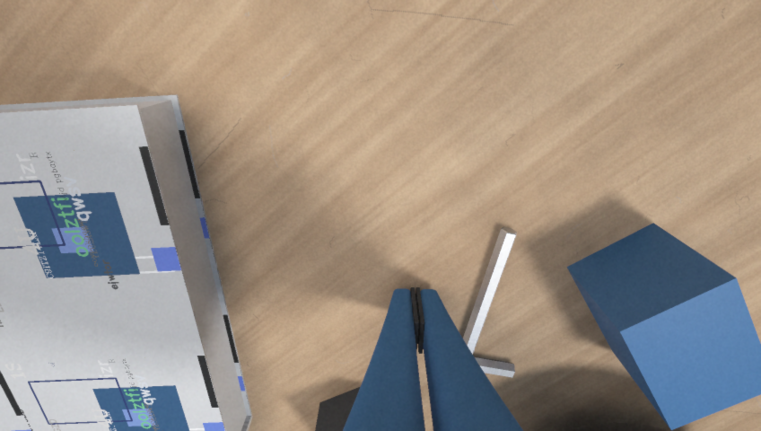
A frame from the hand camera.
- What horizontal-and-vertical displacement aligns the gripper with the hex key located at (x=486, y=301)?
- Shift 2.8 cm to the right and 0.2 cm up.
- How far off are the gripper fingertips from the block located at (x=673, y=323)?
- 8.4 cm.
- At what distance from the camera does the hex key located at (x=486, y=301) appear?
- The camera is 16.2 cm from the hex key located at (x=486, y=301).
